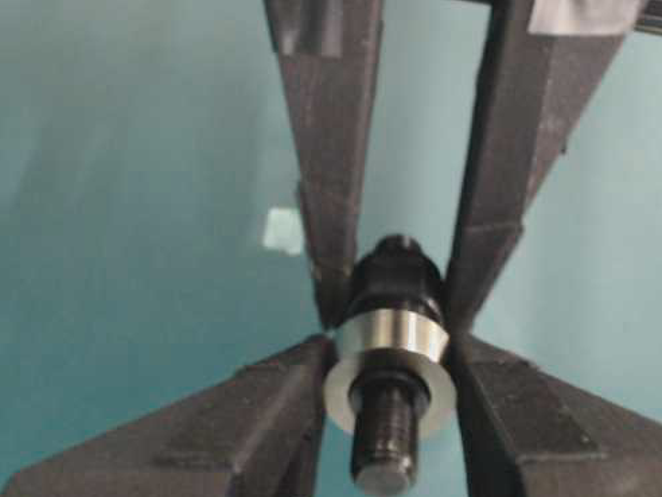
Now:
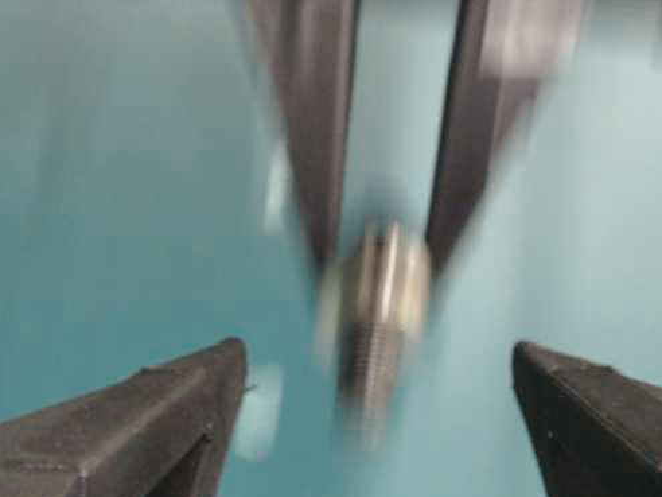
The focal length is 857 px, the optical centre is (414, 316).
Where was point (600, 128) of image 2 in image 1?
[612, 206]
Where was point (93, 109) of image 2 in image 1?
[49, 166]
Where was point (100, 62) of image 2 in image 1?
[60, 115]
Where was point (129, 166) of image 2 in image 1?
[87, 231]
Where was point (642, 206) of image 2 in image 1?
[659, 292]
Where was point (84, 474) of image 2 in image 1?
on the gripper
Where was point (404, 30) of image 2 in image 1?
[399, 95]
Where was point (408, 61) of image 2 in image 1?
[404, 128]
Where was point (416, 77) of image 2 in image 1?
[412, 145]
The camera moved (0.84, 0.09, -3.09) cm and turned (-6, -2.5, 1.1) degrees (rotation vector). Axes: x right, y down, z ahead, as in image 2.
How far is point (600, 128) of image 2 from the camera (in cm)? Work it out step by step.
Match in image 1: (612, 206)
Lens distortion: small
Corrected for the turn = (612, 206) rotated by (6, 2.5, -1.1) degrees = (653, 107)
Parallax in x = 653 - 600 = 53 px
Pixels from centre = 653 - 414 = 239 px
Depth = (focal length * move right - pixels from centre * move ahead) / parallax = (857 * 0.84 - 239 * (-3.09)) / 53 = (719.88 - (-738.51)) / 53 = 1458.39 / 53 = 27.5 cm
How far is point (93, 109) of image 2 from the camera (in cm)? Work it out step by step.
Match in image 1: (49, 166)
Lens distortion: small
Corrected for the turn = (49, 166) rotated by (6, 2.5, -1.1) degrees = (81, 82)
Parallax in y = 82 - 109 = -27 px
Pixels from centre = 82 - 316 = -234 px
Depth = (focal length * move down - pixels from centre * move ahead) / parallax = (857 * 0.09 - (-234) * (-3.09)) / (-27) = (77.13 - 723.06) / (-27) = -645.93 / (-27) = 23.9 cm
